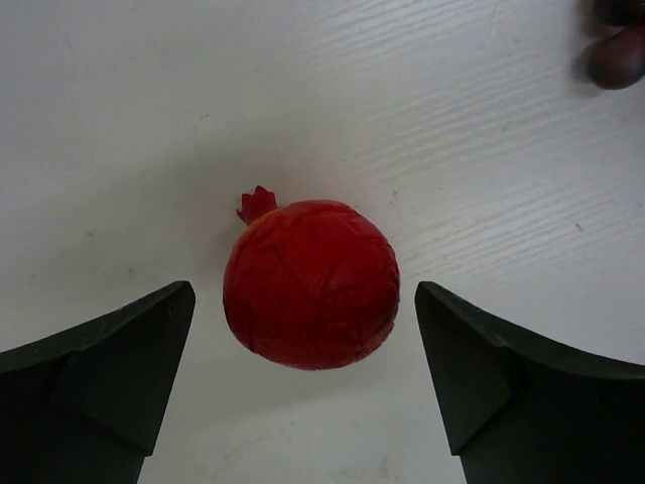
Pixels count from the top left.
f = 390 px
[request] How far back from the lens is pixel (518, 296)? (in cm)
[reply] Its depth is about 20.1 cm.
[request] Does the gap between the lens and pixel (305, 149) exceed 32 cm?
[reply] No
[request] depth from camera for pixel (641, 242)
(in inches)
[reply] About 7.6 in from the camera.
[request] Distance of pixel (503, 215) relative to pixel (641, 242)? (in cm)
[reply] Somewhere around 7.5 cm.
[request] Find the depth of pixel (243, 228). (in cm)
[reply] About 18.1 cm from the camera.
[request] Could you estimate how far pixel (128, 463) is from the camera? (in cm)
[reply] About 10.4 cm from the camera.
